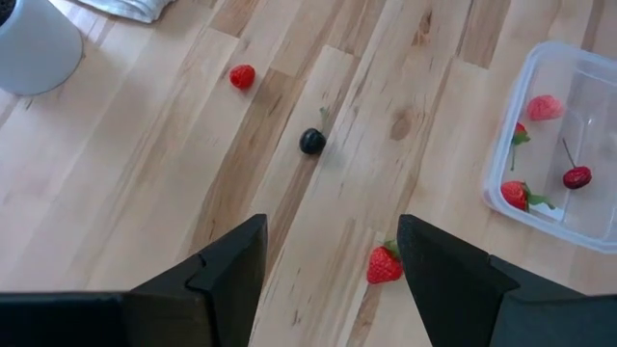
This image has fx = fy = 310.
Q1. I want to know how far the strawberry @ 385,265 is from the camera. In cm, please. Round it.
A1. 27

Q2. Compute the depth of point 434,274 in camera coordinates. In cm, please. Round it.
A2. 8

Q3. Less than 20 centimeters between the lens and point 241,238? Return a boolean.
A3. True

